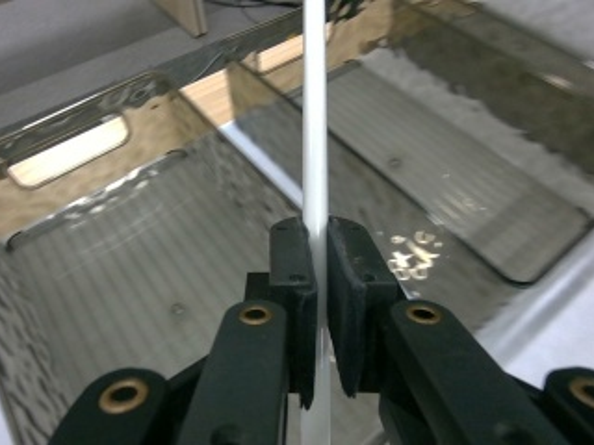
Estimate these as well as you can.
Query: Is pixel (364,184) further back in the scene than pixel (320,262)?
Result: yes
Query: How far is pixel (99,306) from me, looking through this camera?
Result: 25.6 cm
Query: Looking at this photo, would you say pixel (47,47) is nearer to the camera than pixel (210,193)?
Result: no
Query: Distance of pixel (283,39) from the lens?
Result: 33.9 cm
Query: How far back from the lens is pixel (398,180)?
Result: 31.8 cm
